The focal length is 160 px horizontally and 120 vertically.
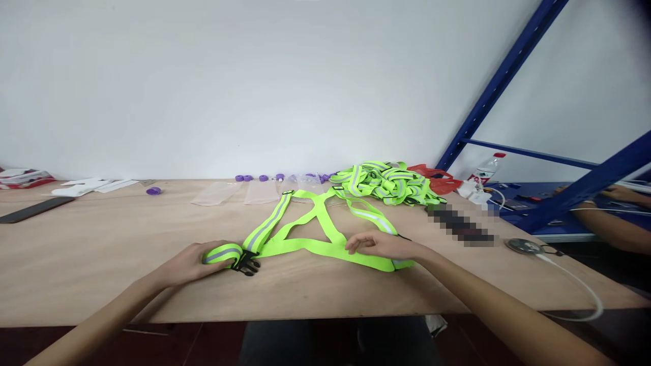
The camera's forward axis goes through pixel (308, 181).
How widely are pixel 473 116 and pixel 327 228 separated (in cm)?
77.1

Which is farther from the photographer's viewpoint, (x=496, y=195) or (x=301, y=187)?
(x=496, y=195)

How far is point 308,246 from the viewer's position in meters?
0.382

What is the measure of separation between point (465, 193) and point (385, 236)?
646mm

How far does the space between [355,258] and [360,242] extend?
4.4 cm

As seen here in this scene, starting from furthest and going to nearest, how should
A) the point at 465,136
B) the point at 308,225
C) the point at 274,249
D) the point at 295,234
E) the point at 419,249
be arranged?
the point at 465,136, the point at 308,225, the point at 295,234, the point at 274,249, the point at 419,249

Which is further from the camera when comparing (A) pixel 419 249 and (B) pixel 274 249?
(B) pixel 274 249

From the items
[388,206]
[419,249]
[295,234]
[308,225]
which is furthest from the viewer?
[388,206]

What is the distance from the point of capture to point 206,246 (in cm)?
32.5

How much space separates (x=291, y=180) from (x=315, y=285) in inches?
19.91

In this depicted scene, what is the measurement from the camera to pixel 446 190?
0.654 metres

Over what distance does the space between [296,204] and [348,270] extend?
29.7 cm

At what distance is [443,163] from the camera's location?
0.737 metres

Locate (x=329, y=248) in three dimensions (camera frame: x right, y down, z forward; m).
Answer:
(0.051, 0.211, 0.374)

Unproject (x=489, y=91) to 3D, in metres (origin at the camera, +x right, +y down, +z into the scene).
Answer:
(0.614, -0.405, 0.533)

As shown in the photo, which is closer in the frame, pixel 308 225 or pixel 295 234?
pixel 295 234

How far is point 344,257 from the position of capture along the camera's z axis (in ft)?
1.177

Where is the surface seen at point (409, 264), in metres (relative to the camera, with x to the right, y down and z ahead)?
(0.216, 0.233, 0.335)

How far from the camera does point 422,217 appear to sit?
1.768 ft

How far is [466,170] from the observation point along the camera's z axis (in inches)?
31.70

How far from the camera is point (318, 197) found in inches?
21.24

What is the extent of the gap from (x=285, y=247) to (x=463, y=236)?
518 mm

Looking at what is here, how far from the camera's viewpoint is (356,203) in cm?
55.7
